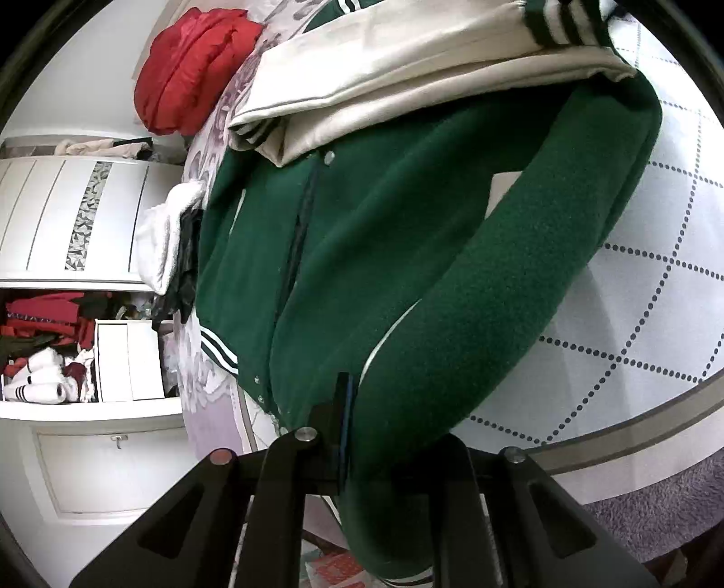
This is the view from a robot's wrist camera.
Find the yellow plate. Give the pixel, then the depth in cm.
no yellow plate in view
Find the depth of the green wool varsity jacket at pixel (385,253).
17.5 cm
